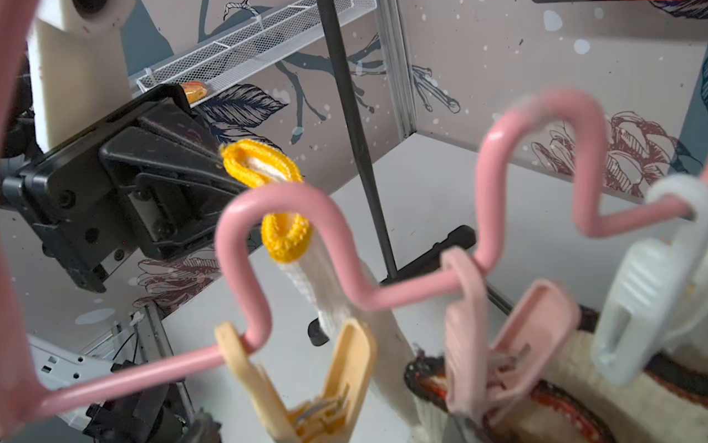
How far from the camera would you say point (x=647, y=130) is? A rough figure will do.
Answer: 61 cm
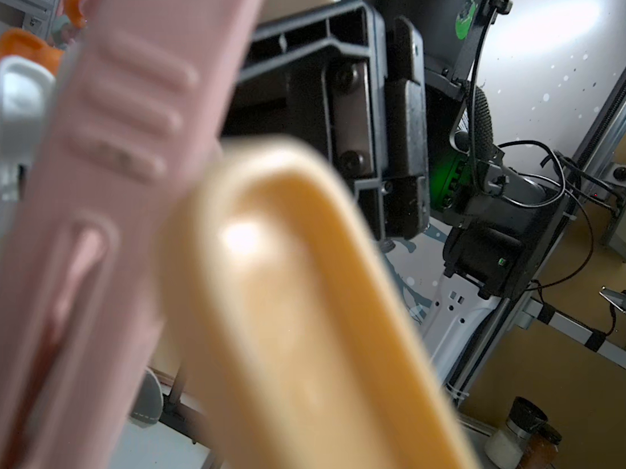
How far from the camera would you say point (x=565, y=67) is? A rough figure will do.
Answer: 73 cm
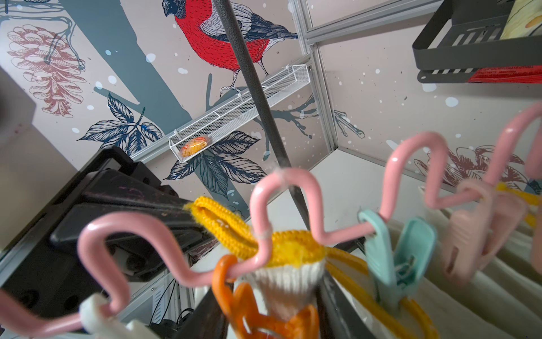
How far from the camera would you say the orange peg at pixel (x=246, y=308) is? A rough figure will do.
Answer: 7 cm
